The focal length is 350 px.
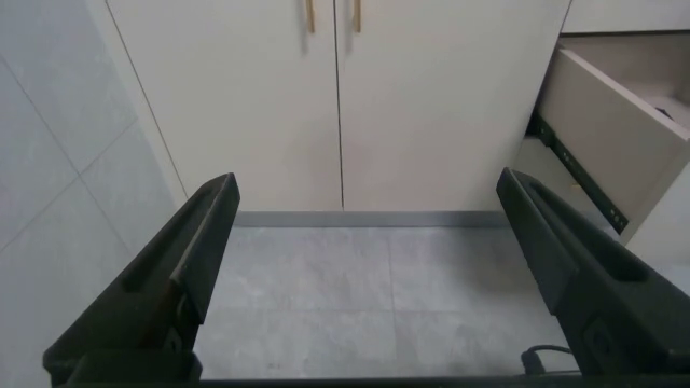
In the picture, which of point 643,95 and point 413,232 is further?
point 413,232

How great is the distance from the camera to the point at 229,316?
844 millimetres

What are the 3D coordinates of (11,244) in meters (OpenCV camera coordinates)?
(-0.459, 0.061, 0.476)

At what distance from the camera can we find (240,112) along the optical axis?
76.5 cm

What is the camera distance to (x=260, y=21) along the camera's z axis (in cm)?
64.1

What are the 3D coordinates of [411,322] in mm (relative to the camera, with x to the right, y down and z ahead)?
(161, 293, 830)

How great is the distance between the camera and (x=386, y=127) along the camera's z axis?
0.79 meters

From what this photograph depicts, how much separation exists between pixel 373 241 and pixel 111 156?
674 millimetres

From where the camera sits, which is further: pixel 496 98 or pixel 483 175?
pixel 483 175

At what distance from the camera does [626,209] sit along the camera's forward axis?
1.716 ft

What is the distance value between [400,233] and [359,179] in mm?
251

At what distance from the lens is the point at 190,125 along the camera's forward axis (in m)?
0.78

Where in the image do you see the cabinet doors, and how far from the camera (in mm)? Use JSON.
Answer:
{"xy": [331, 97], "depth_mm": 744}

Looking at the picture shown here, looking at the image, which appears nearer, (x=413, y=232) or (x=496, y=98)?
(x=496, y=98)

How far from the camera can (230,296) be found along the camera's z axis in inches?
34.91

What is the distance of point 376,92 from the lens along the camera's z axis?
2.414ft

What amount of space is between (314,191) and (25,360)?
62.4 centimetres

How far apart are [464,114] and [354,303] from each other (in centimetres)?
51.6
